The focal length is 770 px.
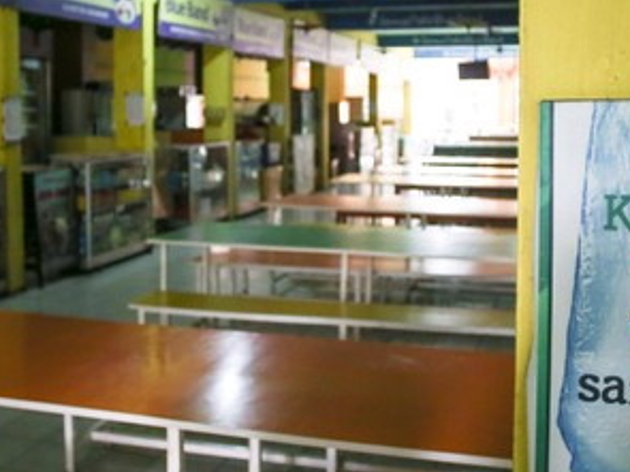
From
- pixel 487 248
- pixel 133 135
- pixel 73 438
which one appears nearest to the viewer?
pixel 73 438

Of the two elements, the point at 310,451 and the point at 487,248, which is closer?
the point at 310,451

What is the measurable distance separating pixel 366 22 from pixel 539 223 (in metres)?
14.8

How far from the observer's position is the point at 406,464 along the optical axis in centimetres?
376

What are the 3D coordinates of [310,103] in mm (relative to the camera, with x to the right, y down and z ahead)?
(-73, -2611, 15009)

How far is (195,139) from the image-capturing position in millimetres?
11354

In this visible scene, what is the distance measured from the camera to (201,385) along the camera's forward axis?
104 inches

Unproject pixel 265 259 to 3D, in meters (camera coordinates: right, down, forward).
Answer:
(-0.36, 0.16, 5.96)

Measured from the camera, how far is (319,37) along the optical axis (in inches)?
555

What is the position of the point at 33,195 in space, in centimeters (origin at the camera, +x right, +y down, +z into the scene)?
(-261, -40, 735)

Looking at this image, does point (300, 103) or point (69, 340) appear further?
point (300, 103)

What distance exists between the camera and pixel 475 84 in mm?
23659

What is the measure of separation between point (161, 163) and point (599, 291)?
374 inches

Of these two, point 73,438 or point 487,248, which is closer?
point 73,438

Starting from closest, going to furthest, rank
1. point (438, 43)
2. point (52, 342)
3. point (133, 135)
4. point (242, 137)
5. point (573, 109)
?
point (573, 109), point (52, 342), point (133, 135), point (242, 137), point (438, 43)

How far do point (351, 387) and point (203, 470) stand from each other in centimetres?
149

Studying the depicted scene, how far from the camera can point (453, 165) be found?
37.2 ft

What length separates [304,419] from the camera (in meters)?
2.34

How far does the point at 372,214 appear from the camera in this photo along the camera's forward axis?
690cm

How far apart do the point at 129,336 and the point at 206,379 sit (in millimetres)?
631

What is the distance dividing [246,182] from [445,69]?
1383cm

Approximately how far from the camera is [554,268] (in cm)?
126

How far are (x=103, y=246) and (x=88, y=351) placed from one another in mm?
5399
